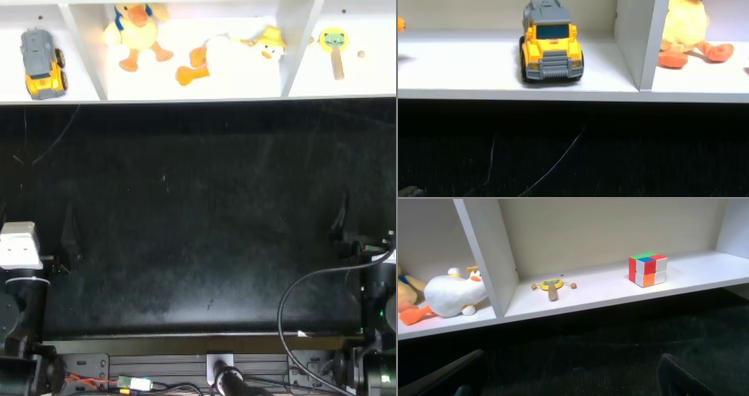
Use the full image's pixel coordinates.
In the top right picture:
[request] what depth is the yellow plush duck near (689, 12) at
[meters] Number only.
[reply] 0.358
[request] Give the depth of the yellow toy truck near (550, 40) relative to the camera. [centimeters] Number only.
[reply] 29.2
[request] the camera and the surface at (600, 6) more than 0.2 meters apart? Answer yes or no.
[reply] Yes.
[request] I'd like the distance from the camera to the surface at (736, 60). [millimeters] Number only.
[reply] 383
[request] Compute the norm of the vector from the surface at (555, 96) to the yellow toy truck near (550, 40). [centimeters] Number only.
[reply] 5.6
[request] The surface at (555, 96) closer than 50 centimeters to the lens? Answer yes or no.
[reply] Yes.
